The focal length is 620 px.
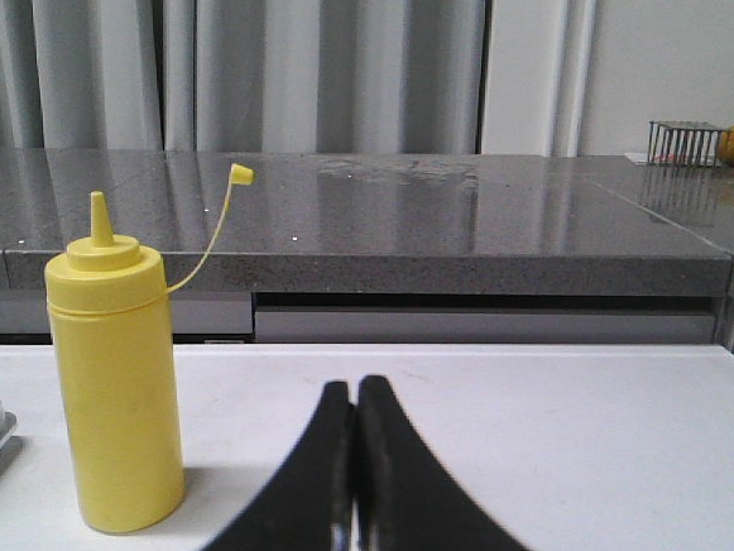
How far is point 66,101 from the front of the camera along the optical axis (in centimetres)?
114.4

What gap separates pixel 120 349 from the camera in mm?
331

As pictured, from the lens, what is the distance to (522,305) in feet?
2.086

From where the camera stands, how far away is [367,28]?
1.144 meters

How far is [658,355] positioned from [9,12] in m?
1.155

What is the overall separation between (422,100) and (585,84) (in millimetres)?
290

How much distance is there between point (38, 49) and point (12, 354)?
74.5 cm

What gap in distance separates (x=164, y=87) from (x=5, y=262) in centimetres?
66.4

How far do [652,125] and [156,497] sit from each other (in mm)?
1020

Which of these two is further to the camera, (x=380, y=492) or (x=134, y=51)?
(x=134, y=51)

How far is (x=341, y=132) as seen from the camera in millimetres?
1211

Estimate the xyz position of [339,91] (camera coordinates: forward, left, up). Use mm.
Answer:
(1180, 53, 352)

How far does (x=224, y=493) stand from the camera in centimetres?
40.9

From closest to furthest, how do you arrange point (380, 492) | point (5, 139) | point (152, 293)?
point (380, 492)
point (152, 293)
point (5, 139)

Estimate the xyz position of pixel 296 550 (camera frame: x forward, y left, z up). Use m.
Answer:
(0.065, 0.007, -0.028)

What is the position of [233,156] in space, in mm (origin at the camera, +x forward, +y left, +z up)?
(1102, 239, 213)

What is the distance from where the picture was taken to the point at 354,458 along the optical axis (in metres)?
0.088

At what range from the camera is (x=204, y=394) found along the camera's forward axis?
0.523 m

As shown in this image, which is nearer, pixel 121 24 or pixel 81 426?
pixel 81 426

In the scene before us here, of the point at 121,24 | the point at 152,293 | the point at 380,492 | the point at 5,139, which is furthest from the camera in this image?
the point at 5,139

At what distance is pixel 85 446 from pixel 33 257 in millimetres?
287

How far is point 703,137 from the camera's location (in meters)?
1.037

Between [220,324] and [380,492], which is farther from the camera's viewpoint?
[220,324]
